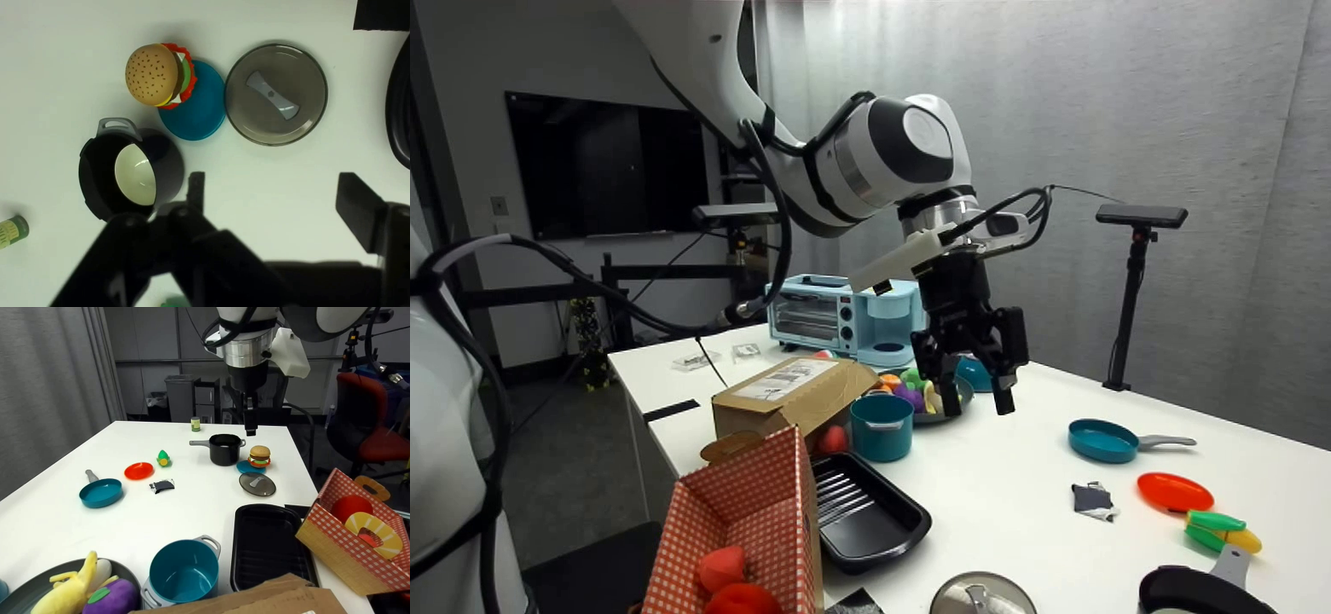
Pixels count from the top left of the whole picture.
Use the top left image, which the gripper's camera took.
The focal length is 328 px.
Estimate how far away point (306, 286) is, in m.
0.086
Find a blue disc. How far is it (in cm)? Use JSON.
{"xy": [198, 117], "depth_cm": 41.6}
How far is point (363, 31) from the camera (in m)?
0.332
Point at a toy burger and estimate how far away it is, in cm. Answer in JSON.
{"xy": [156, 77], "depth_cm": 36.3}
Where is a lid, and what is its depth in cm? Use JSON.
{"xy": [276, 94], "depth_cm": 37.5}
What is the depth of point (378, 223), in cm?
12.7
